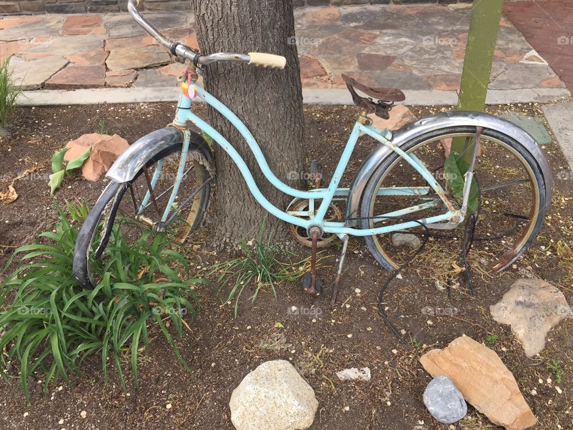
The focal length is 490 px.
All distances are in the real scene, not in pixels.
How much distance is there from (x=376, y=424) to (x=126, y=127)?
2698 millimetres

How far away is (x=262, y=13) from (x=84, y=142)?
1805 mm

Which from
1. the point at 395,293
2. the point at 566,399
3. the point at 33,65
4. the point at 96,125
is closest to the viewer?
the point at 566,399

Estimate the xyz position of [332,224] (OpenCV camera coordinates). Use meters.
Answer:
(0.21, 0.04, 2.28)

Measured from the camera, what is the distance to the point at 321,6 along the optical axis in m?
5.51

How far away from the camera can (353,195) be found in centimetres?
225

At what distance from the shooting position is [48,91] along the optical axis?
4053 millimetres

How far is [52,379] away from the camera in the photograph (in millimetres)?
2048

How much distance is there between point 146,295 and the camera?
82.5 inches

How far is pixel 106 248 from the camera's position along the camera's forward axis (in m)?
2.13

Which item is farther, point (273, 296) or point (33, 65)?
point (33, 65)

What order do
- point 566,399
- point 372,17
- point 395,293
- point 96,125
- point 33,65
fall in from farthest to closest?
point 372,17, point 33,65, point 96,125, point 395,293, point 566,399

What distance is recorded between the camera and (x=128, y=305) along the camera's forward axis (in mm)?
2060

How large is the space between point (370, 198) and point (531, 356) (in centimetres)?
95

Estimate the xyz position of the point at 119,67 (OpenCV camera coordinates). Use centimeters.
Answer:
(-149, -133, 444)

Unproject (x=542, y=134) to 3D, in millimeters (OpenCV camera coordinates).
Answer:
(1756, -549, 3360)

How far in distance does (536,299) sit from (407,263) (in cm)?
58

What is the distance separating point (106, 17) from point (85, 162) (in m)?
3.13

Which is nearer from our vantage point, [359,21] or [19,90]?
[19,90]

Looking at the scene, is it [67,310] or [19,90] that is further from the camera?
[19,90]

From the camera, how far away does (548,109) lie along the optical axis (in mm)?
3617

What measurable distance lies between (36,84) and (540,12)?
193 inches

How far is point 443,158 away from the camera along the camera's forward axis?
3146 millimetres
